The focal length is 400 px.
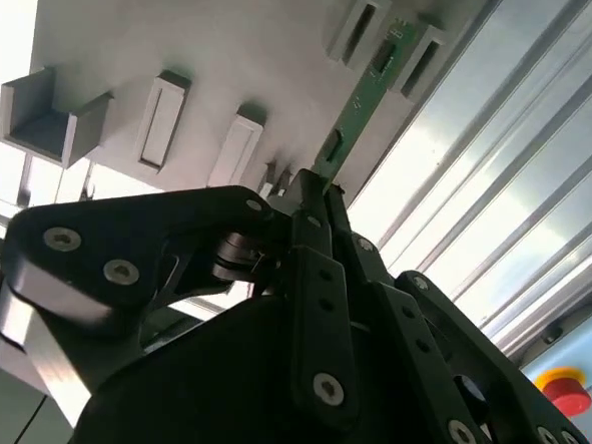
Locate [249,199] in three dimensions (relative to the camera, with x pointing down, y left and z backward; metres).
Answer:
(-0.007, 0.014, -0.120)

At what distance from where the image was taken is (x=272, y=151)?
243mm

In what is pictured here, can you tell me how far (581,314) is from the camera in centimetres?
30.1

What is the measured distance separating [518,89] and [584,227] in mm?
117

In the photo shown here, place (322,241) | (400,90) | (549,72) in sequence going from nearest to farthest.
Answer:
(322,241) → (400,90) → (549,72)

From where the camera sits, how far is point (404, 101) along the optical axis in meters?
0.23

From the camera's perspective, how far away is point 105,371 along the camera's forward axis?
67mm

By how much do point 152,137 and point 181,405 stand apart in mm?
201

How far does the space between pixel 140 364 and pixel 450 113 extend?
0.743ft

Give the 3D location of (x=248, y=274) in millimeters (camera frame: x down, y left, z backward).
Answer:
(15, 14, -115)

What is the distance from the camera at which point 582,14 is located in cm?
20.7

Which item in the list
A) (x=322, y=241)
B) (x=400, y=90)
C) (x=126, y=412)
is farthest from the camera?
(x=400, y=90)

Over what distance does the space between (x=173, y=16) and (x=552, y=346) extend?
342mm

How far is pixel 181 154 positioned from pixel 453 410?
21.4 centimetres

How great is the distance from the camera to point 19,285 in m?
0.07

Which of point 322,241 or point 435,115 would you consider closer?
point 322,241

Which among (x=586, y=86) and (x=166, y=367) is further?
(x=586, y=86)

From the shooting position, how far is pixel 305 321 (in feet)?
0.26

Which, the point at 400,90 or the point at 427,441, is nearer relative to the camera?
the point at 427,441

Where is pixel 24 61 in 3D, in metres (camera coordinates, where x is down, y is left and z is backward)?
(-0.094, 0.159, -0.226)

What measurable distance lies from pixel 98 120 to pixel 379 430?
225 mm

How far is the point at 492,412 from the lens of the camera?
94 millimetres

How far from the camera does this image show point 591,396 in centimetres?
32.3
